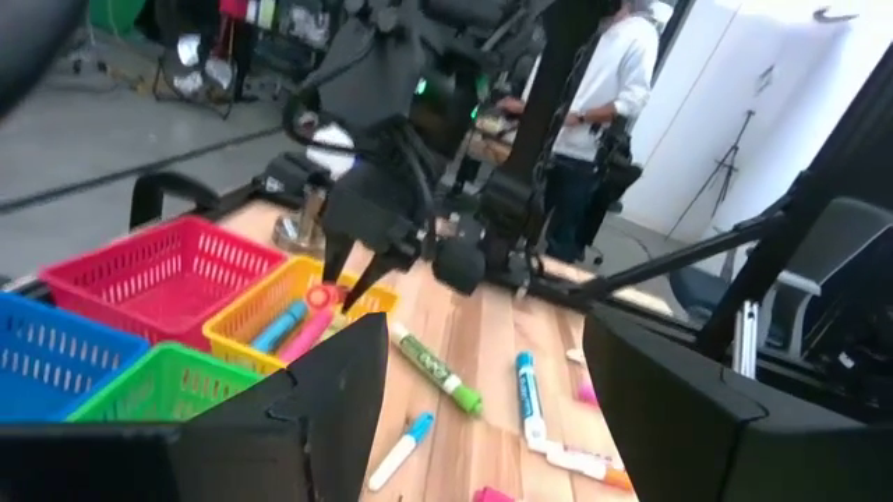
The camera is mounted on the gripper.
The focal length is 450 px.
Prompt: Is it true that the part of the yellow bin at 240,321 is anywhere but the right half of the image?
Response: yes

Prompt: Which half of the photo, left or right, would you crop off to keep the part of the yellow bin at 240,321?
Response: right

